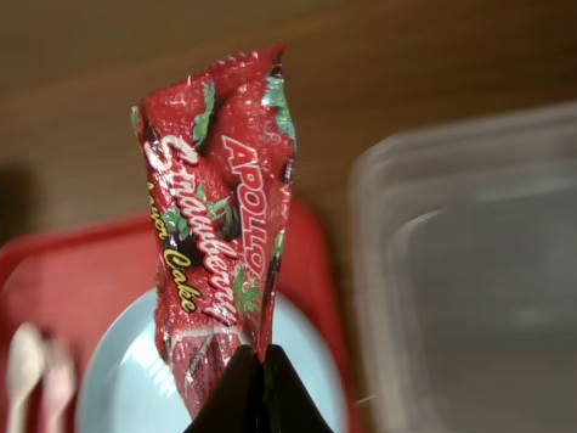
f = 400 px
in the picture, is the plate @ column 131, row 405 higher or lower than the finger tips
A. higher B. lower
B. lower
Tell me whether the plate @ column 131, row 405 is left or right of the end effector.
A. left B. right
A. left
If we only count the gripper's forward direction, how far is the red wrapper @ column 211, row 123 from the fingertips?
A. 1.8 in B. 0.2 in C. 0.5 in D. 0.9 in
D. 0.9 in
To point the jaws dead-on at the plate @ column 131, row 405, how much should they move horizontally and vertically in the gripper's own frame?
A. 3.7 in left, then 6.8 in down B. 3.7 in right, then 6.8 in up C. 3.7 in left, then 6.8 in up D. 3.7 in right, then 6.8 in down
A. 3.7 in left, then 6.8 in down
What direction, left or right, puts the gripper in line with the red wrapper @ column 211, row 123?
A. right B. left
B. left
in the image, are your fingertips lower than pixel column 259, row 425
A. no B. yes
A. no
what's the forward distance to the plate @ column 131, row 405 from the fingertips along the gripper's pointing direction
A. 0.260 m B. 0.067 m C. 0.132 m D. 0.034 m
C. 0.132 m
